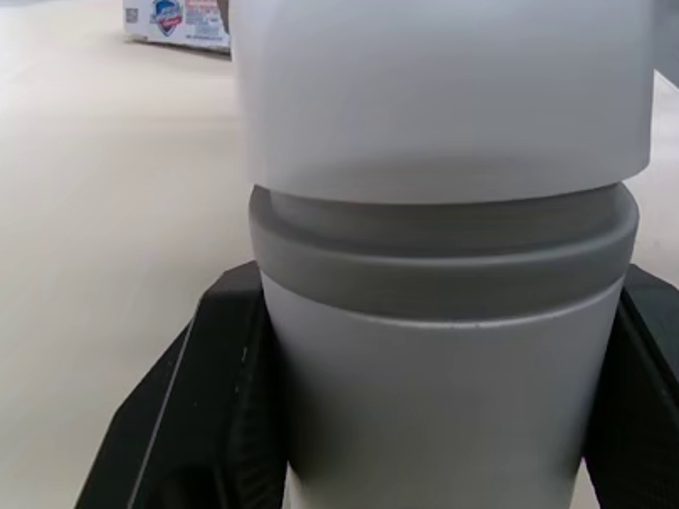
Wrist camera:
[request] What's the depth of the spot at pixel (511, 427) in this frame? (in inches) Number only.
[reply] 2.7
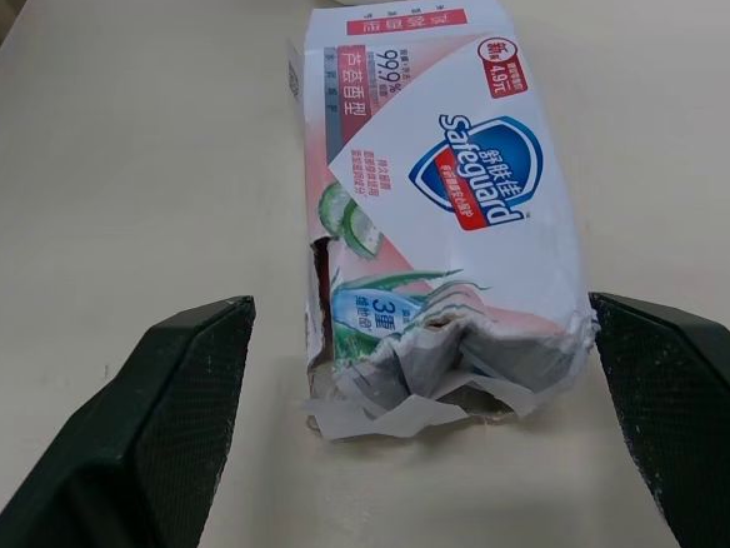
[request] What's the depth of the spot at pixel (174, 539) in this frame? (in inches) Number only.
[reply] 2.6
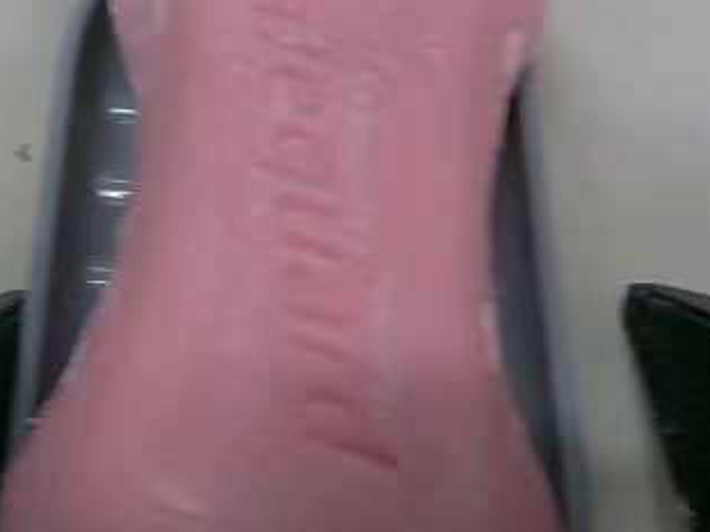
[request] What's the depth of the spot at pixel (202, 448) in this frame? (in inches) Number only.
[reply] 2.5
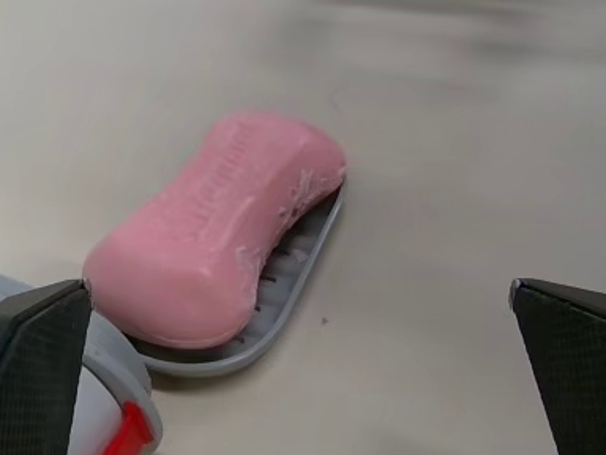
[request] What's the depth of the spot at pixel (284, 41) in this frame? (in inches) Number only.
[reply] 11.1
